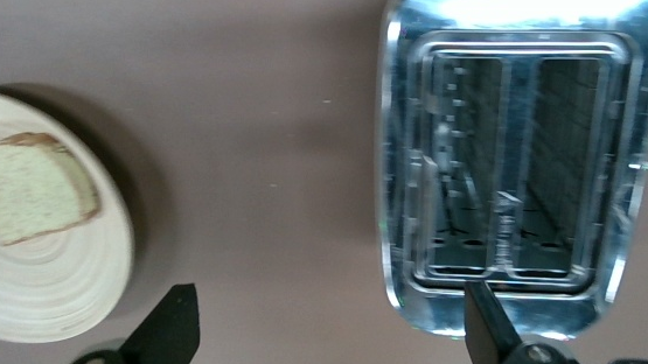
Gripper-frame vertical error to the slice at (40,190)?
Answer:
4.3 centimeters down
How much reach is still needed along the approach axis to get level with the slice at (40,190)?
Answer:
30.1 centimeters
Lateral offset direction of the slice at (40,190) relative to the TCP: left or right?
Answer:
left
